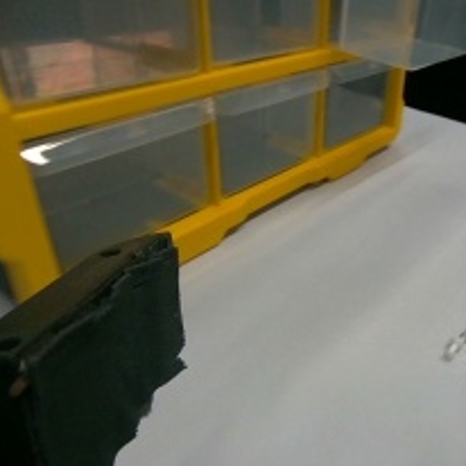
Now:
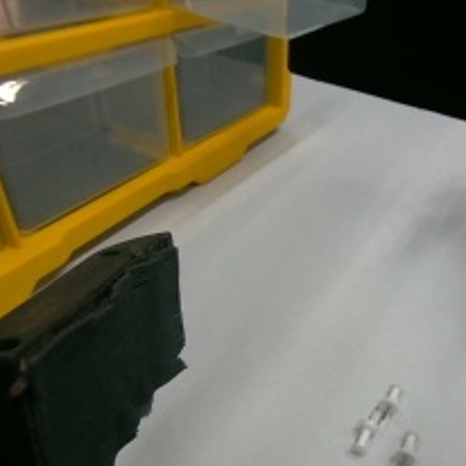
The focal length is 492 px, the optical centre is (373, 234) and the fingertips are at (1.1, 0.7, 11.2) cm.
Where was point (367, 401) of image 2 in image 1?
[455, 329]
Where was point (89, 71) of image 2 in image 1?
[276, 88]
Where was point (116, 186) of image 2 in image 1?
[276, 174]
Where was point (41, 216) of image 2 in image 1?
[232, 187]
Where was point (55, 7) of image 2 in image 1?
[252, 47]
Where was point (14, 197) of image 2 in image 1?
[224, 170]
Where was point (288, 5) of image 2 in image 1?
[410, 46]
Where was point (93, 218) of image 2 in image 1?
[261, 193]
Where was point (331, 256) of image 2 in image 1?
[430, 237]
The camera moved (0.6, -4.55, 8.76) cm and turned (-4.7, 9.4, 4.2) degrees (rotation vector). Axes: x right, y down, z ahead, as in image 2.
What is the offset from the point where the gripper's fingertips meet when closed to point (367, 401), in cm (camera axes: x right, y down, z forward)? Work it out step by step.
Same point in image 1: (455, 329)
Lens distortion: small
Without the rotation = (455, 329) rotated by (4.7, -9.4, -4.2) degrees = (378, 283)
Parallax in y = 283 - 401 = -118 px
Pixels from centre = 283 - 234 = 49 px
Depth = (focal length * move down - pixels from centre * move ahead) / parallax = (492 * (-4.55) - 49 * 8.76) / (-118) = (-2238.6 - 429.24) / (-118) = -2667.84 / (-118) = 22.6 cm
Right of the camera = (x - centre x) * depth / focal length = (367 - 373) * 22.6 / 492 = -0.3 cm
Down from the camera = (y - centre y) * depth / focal length = (401 - 234) * 22.6 / 492 = 7.7 cm
From the fingertips = (right, down, depth) - fingertips = (-0.3, 7.7, 22.6) - (1.1, 0.7, 11.2) = (-1.4, 7.0, 11.4) cm
Between the fingers? no
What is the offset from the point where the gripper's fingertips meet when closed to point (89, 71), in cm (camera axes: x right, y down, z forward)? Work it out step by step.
Same point in image 1: (276, 88)
Lens distortion: small
Without the rotation = (276, 88) rotated by (4.7, -9.4, -4.2) degrees = (171, 45)
Parallax in x = 171 - 89 = 82 px
Pixels from centre = 171 - 373 = -202 px
Depth = (focal length * move right - pixels from centre * move ahead) / parallax = (492 * 0.6 - (-202) * 8.76) / 82 = (295.2 - (-1769.52)) / 82 = 2064.72 / 82 = 25.2 cm
Right of the camera: about -14.8 cm
Down from the camera: about -8.4 cm
From the fingertips = (right, down, depth) - fingertips = (-14.8, -8.4, 25.2) - (1.1, 0.7, 11.2) = (-15.9, -9.1, 14.0) cm
Between the fingers? no
